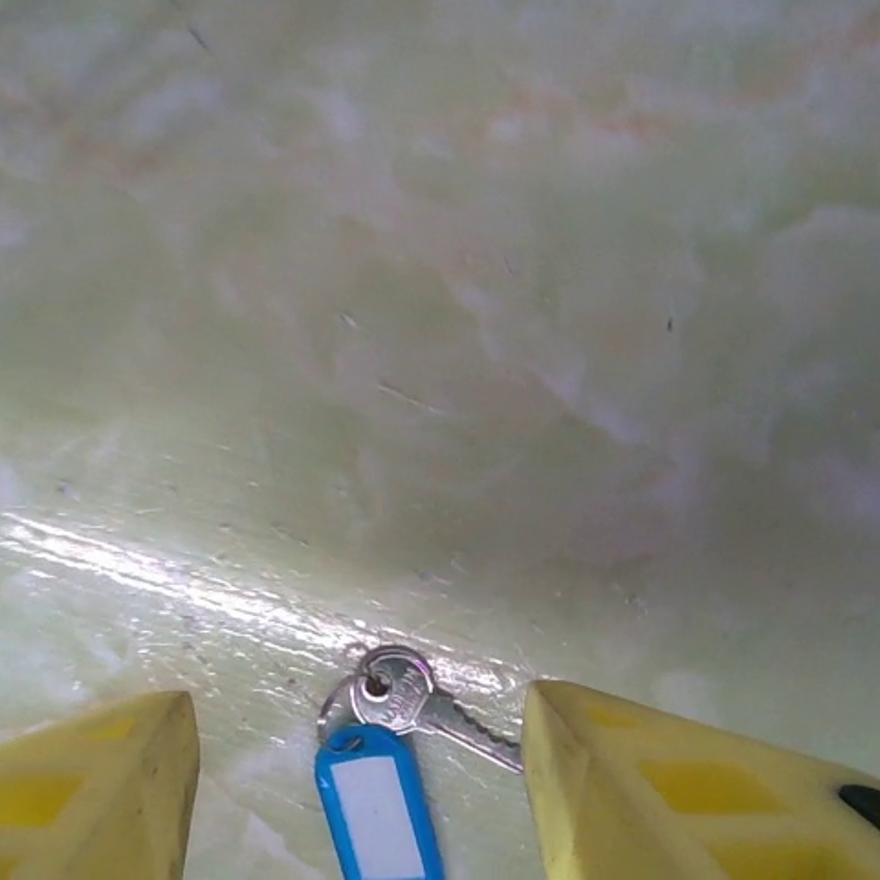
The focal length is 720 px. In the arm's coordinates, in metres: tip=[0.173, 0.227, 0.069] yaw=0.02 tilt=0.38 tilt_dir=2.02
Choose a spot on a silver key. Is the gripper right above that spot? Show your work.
Silver key: at (396, 692)
Going straight down, the gripper lands at: (404, 589)
Gap right in the image ≈ -0.001 m
Gap up in the image ≈ -0.023 m
Image right, in the arm's axes = (cos(yaw), sin(yaw)) = (cos(0.02), sin(0.02)) = (1.000, 0.020)
Image up, in the arm's axes = (-sin(yaw), cos(yaw)) = (-0.020, 1.000)
Move = gap right × image right + gap up × image up = -0.001 × (1.000, 0.020) + (-0.023) × (-0.020, 1.000) = (-0.001, -0.023) m
Goal = tip + move = (0.173, 0.227) + (-0.001, -0.023) = (0.172, 0.204) m
Distance to move = √((-0.001)² + (-0.023)²) = 0.023 m
Lined up (within 0.02 m)? 0.023 ≥ 0.02, so no
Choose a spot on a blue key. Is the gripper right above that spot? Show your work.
Blue key: at (367, 770)
Going straight down, the gripper lands at: (404, 589)
Gap right in the image ≈ -0.008 m
Gap up in the image ≈ -0.039 m
Image right, in the arm's axes = (cos(yaw), sin(yaw)) = (cos(0.02), sin(0.02)) = (1.000, 0.020)
Image up, in the arm's axes = (-sin(yaw), cos(yaw)) = (-0.020, 1.000)
Move = gap right × image right + gap up × image up = -0.008 × (1.000, 0.020) + (-0.039) × (-0.020, 1.000) = (-0.007, -0.039) m
Goal = tip + move = (0.173, 0.227) + (-0.007, -0.039) = (0.166, 0.188) m
Distance to move = √((-0.007)² + (-0.039)²) = 0.040 m
Lined up (within 0.02 m)? 0.040 ≥ 0.02, so no
